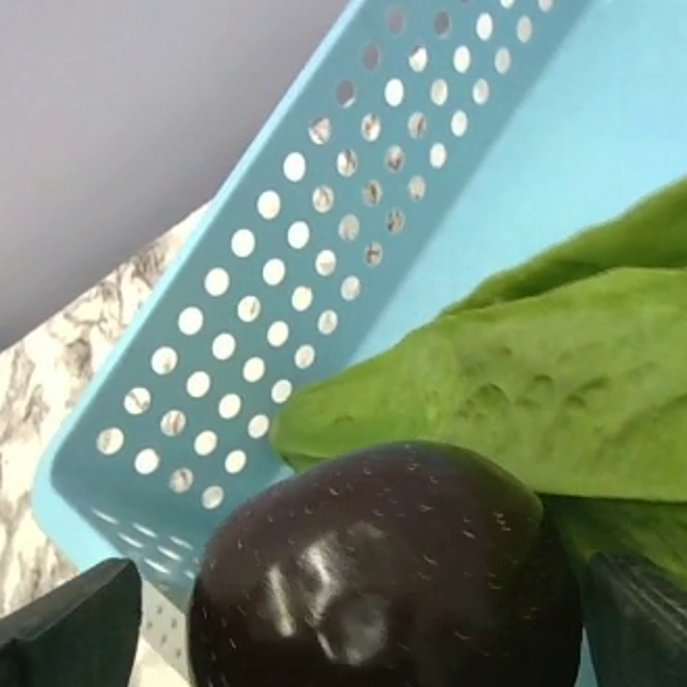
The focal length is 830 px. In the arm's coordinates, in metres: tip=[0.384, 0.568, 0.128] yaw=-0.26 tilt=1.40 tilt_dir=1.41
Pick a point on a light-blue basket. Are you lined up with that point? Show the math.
Light-blue basket: pixel (483, 109)
Spot straight below the gripper: (363, 568)
Gap right in the picture ≈ 0.006 m
Gap up in the picture ≈ 0.208 m
Picture right, in the arm's axes = (cos(yaw), sin(yaw)) = (cos(-0.26), sin(-0.26)) = (0.966, -0.257)
Picture up, in the arm's axes = (-sin(yaw), cos(yaw)) = (0.257, 0.966)
Move = gap right × picture right + gap up × picture up = 0.006 × (0.966, -0.257) + 0.208 × (0.257, 0.966) = (0.059, 0.199) m
Goal = tip + move = (0.384, 0.568) + (0.059, 0.199) = (0.443, 0.767) m
Distance to move = √(0.059² + 0.199²) = 0.208 m
Lined up (within 0.02 m)? 0.208 ≥ 0.02, so no
